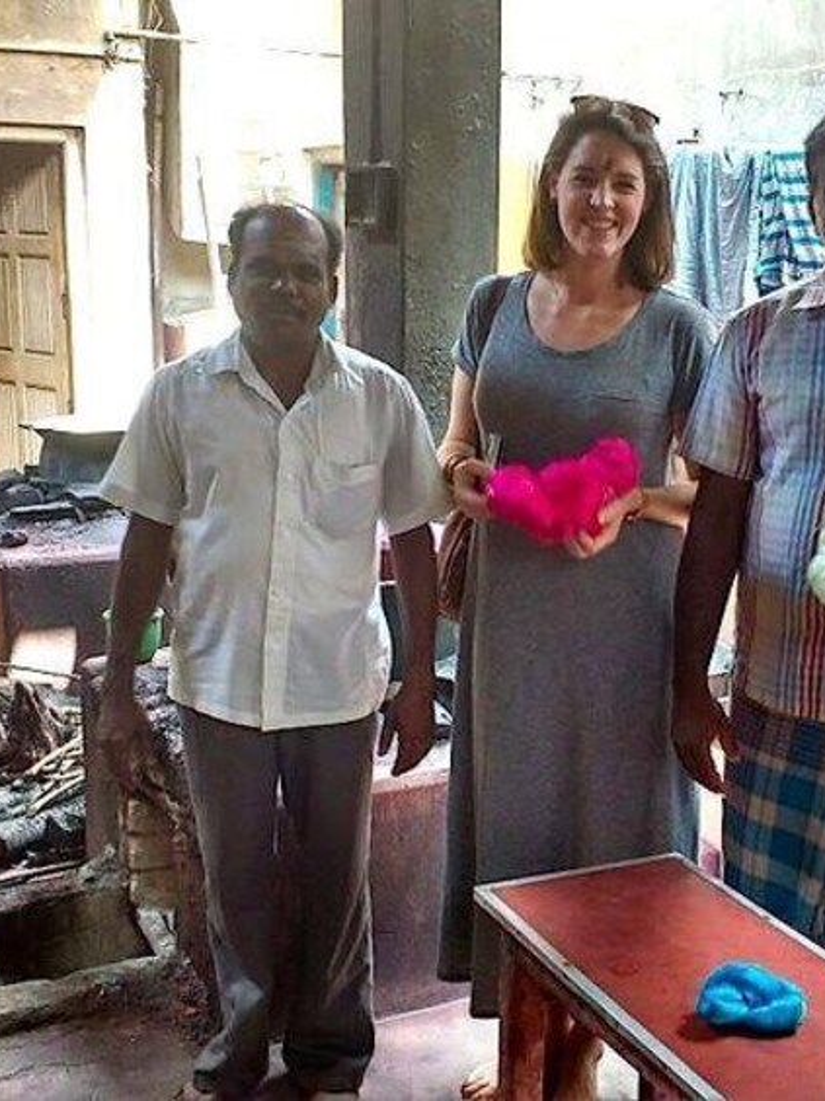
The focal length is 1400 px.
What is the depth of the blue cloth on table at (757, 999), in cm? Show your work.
Opposite edges: (696, 996), (808, 1010)
True size ~ 16.8 cm
Apparent size = sqrt((808 - 696)**2 + (1010 - 996)**2) = 113 px
Distance from the camera = focal length * true size / apparent size = 1400 * 16.8 / 113 = 208.1 cm
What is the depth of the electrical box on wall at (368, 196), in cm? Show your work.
Opposite edges: (373, 163), (373, 238)
True size ~ 22.1 cm
Apparent size = 238 - 163 = 75 px
Distance from the camera = focal length * true size / apparent size = 1400 * 22.1 / 75 = 412.5 cm
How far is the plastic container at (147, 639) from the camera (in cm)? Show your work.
Opposite edges: (104, 635), (164, 635)
True size ~ 22.5 cm
Apparent size = 164 - 104 = 60 px
Distance from the camera = focal length * true size / apparent size = 1400 * 22.5 / 60 = 525.0 cm
